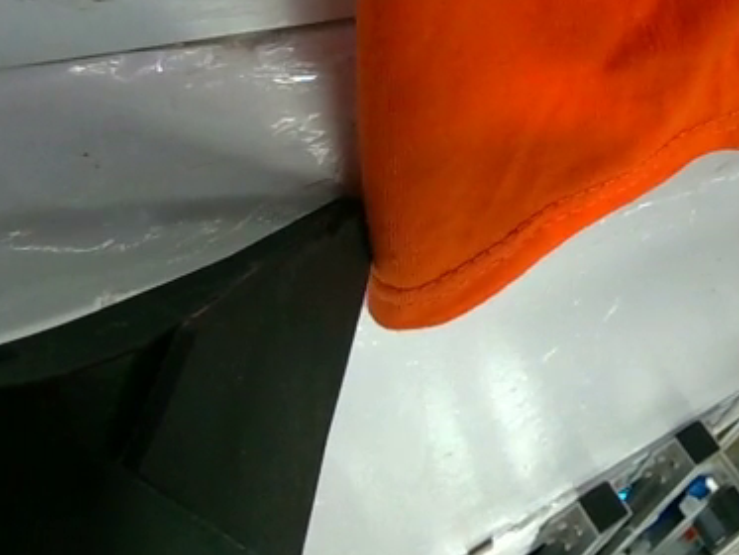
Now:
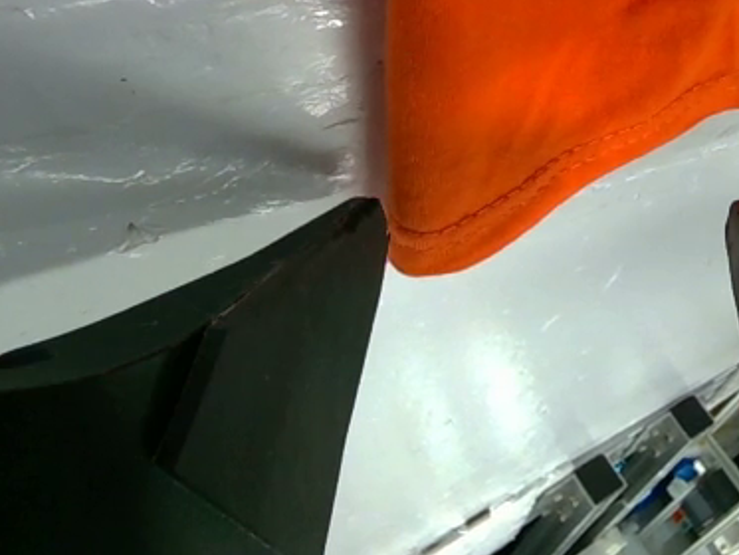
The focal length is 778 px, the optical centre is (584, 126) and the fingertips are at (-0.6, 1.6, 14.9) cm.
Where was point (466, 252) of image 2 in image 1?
[448, 306]
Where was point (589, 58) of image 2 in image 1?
[570, 112]
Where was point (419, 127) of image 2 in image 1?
[394, 186]
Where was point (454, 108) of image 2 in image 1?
[430, 163]
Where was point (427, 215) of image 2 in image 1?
[405, 273]
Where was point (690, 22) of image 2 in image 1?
[674, 72]
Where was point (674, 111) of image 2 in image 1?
[661, 158]
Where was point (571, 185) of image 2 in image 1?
[557, 236]
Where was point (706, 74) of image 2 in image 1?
[692, 120]
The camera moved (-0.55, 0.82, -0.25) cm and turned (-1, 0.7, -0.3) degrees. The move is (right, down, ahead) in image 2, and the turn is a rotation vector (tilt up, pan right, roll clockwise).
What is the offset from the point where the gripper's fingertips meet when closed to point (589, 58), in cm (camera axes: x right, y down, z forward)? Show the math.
Match in image 1: (570, 112)
Lens distortion: small
Without the rotation = (570, 112) rotated by (1, -0.7, 0.3) degrees = (561, 98)
Disparity in y = 98 - 58 = 40 px
Pixels from centre = 98 - 126 = -28 px
Depth = (focal length × move down - pixels from centre × move ahead) / disparity = (778 × 0.82 - (-28) × (-0.25)) / 40 = (637.96 - 7) / 40 = 630.96 / 40 = 15.8 cm
Right of the camera = (x - centre x) × depth / focal length = (589 - 584) × 15.8 / 778 = 0.1 cm
Down from the camera = (y - centre y) × depth / focal length = (58 - 126) × 15.8 / 778 = -1.4 cm
Offset = (right, down, depth) - fingertips = (0.1, -1.4, 15.8) - (-0.6, 1.6, 14.9) = (0.7, -3.0, 0.9) cm
Between the fingers? no
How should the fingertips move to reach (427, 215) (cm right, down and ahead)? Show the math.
Match in image 1: (405, 273)
Lens distortion: small
Without the rotation = (405, 273) rotated by (1, -0.7, 0.3) degrees = (395, 258)
Disparity in y = 258 - 215 = 43 px
Pixels from centre = 258 - 126 = 132 px
Depth = (focal length × move down - pixels from centre × move ahead) / disparity = (778 × 0.82 - 132 × (-0.25)) / 43 = (637.96 - (-33)) / 43 = 670.96 / 43 = 15.6 cm
Right of the camera = (x - centre x) × depth / focal length = (427 - 584) × 15.6 / 778 = -3.1 cm
Down from the camera = (y - centre y) × depth / focal length = (215 - 126) × 15.6 / 778 = 1.8 cm
Offset = (right, down, depth) - fingertips = (-3.1, 1.8, 15.6) - (-0.6, 1.6, 14.9) = (-2.5, 0.2, 0.7) cm
Between the fingers? maybe
